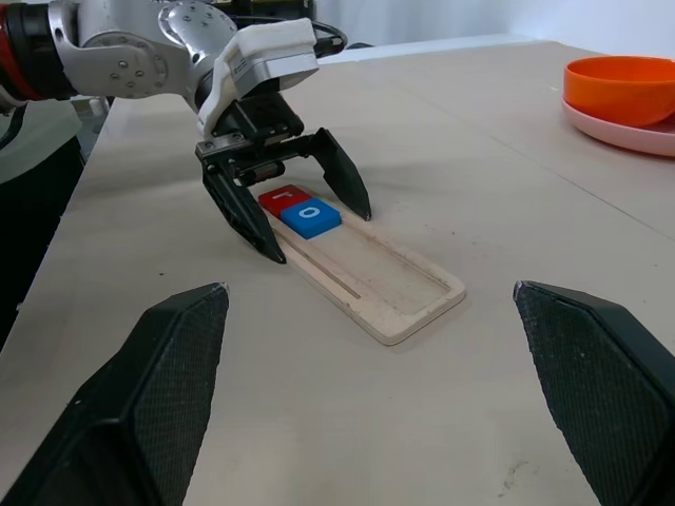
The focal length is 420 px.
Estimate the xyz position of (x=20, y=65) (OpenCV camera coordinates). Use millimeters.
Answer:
(-197, -118, 259)

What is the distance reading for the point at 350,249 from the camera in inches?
10.18

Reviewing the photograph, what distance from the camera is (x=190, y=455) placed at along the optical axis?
76mm

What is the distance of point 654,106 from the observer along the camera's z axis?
37.1cm

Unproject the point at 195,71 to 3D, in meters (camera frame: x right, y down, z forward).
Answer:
(-0.091, -0.121, 0.274)

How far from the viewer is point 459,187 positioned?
317 mm

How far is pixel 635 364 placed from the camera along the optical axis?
63mm

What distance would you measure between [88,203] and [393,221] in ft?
0.800

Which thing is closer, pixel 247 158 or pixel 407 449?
pixel 407 449

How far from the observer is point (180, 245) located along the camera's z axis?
27.4 centimetres

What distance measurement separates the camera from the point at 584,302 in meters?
0.078

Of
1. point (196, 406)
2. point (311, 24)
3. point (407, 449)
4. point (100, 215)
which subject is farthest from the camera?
point (100, 215)

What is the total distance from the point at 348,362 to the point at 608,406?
126mm

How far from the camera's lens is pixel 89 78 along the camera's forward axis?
0.268 m

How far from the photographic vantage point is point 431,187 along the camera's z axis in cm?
32.0

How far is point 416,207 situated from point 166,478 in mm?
256

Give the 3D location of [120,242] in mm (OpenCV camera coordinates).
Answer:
(-144, -7, 282)

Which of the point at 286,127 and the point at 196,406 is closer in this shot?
the point at 196,406

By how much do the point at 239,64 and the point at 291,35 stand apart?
0.103ft

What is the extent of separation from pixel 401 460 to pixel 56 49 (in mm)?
300

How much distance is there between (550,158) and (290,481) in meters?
0.326

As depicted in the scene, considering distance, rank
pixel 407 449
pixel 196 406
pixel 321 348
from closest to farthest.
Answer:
pixel 196 406, pixel 407 449, pixel 321 348
